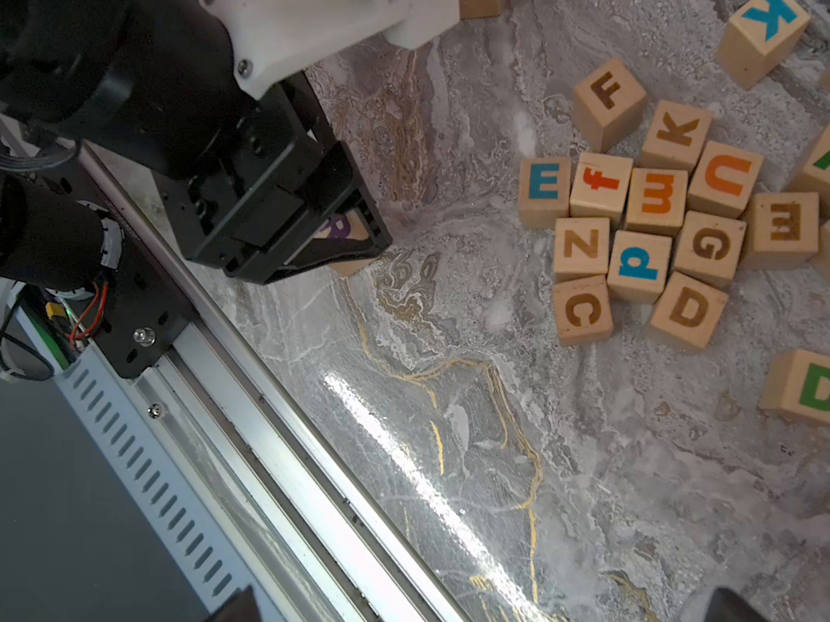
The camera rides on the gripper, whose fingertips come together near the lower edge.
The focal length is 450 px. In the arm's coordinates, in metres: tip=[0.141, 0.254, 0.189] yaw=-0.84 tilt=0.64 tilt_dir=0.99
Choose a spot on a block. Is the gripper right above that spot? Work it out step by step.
Block: at (764, 28)
Spot straight below the gripper: (532, 501)
Gap right in the picture ≈ 0.129 m
Gap up in the picture ≈ 0.239 m
Picture right, in the arm's axes = (cos(yaw), sin(yaw)) = (cos(-0.84), sin(-0.84)) = (0.667, -0.745)
Picture up, in the arm's axes = (-sin(yaw), cos(yaw)) = (0.745, 0.667)
Move = gap right · picture right + gap up · picture up = 0.129 · (0.667, -0.745) + 0.239 · (0.745, 0.667) = (0.264, 0.063) m
New position = tip + move = (0.141, 0.254) + (0.264, 0.063) = (0.405, 0.317) m
Distance to move = √(0.264² + 0.063²) = 0.271 m
Lined up (within 0.02 m)? 0.271 ≥ 0.02, so no
